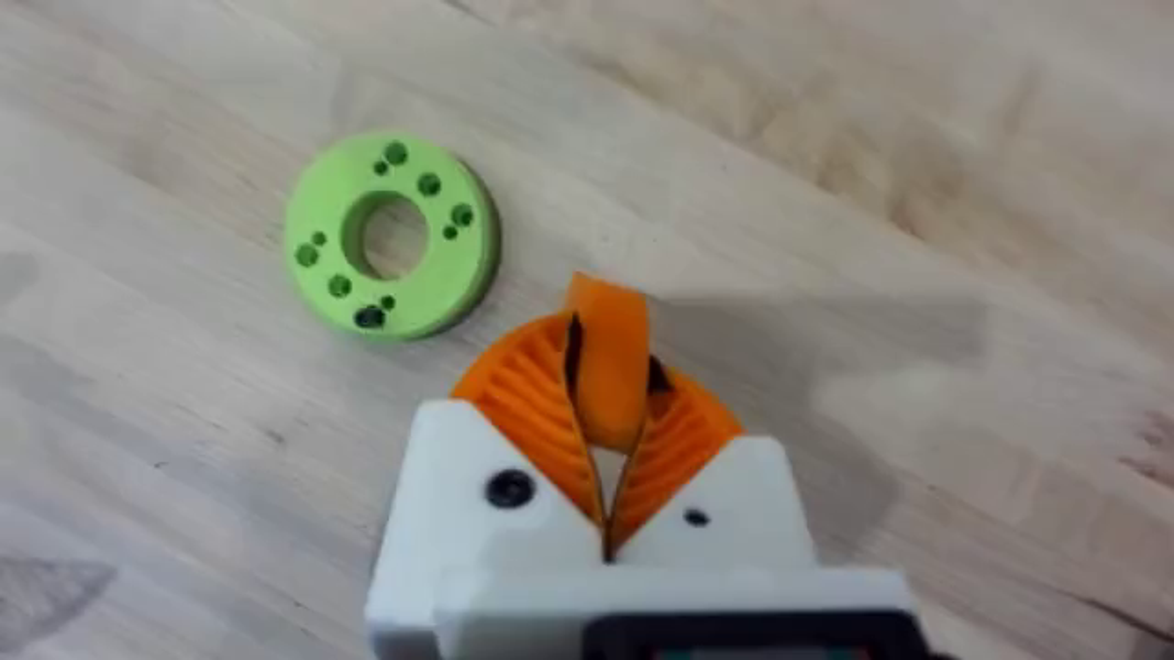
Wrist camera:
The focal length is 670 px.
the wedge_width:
2.3 cm
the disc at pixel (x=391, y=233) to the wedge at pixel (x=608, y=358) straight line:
16.1 cm
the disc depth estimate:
30.1 cm
